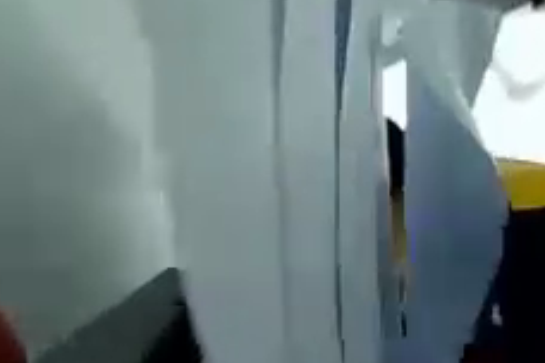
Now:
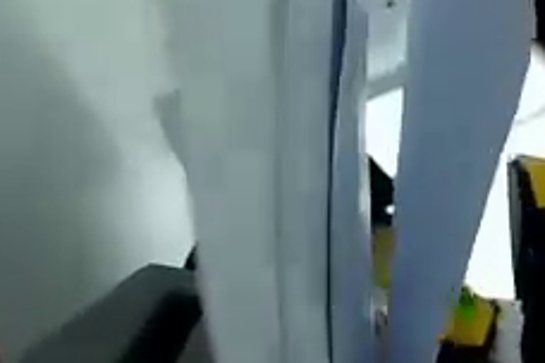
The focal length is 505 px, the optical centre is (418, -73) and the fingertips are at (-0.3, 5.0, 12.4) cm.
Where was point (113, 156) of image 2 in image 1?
[127, 154]
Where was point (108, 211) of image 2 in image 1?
[123, 211]
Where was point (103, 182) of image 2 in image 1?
[118, 182]
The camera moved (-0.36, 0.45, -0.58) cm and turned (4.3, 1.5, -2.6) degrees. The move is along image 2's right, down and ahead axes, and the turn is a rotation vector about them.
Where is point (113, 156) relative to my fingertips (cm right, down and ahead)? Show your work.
Same point in image 1: (127, 154)
Lens distortion: too large to triangulate
Depth by eye ≈ 16.0 cm
Right of the camera ≈ -12.3 cm
Down from the camera ≈ 9.2 cm
From the fingertips = (right, down, depth) - fingertips = (-12.3, 9.2, 16.0) - (-0.3, 5.0, 12.4) = (-12.0, 4.2, 3.6) cm
Would closing now pinch that exact spot? no
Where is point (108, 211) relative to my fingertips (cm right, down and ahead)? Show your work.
Same point in image 1: (123, 211)
Lens distortion: too large to triangulate
Depth by eye ≈ 13.0 cm
Right of the camera ≈ -10.8 cm
Down from the camera ≈ 9.9 cm
From the fingertips = (right, down, depth) - fingertips = (-10.8, 9.9, 13.0) - (-0.3, 5.0, 12.4) = (-10.5, 4.9, 0.6) cm
Would closing now pinch that exact spot? no
